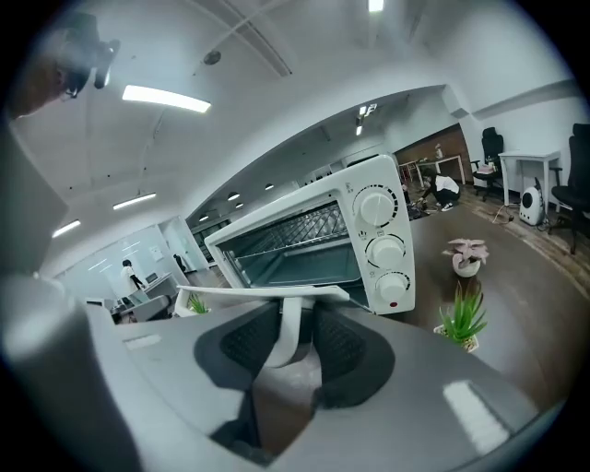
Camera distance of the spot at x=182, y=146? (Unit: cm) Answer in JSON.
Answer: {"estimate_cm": 259.4}
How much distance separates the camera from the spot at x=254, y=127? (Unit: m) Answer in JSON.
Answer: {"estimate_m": 2.337}
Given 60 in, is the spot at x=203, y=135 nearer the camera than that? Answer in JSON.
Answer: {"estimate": false}
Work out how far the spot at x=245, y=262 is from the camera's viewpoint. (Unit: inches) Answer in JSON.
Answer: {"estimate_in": 15.5}
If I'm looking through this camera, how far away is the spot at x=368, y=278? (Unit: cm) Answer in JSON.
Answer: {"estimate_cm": 19.4}
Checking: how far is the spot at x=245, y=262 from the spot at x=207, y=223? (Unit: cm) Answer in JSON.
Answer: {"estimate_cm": 570.0}
